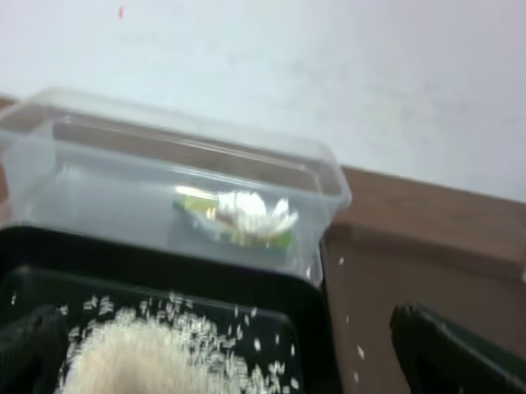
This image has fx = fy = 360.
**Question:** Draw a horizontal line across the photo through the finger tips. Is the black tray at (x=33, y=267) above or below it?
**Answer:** above

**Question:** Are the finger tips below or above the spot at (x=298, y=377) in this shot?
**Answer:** above

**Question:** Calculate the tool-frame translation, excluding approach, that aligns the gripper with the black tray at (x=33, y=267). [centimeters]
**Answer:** left 16.4 cm, down 11.4 cm

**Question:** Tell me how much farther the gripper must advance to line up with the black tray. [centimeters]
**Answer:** 17.3 cm

